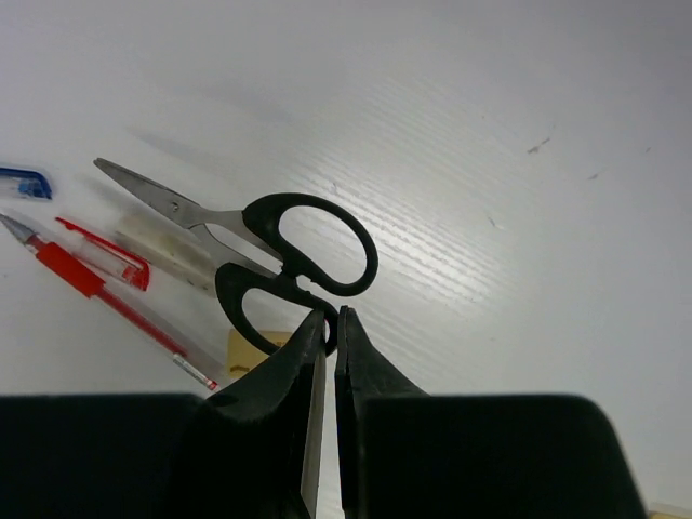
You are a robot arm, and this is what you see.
What depth does the camera see pixel [467, 258] at (centimeters)? Roughly is fine. Tell me briefly. About 24 centimeters from the camera.
Distance from pixel [666, 51] to pixel [441, 38] (centimeters)? Roughly is fine. Tell me briefly. Best guess: 16 centimeters.
I'd like the distance from the camera to pixel [649, 76]. In centimeters, please. Roughly is fine. Tell me briefly. The depth is 27 centimeters.
Along the optical axis, what's the offset from pixel [239, 387] to pixel [329, 144] (centimeters)? Roughly is fine. Tell me briefly. Roughly 14 centimeters.
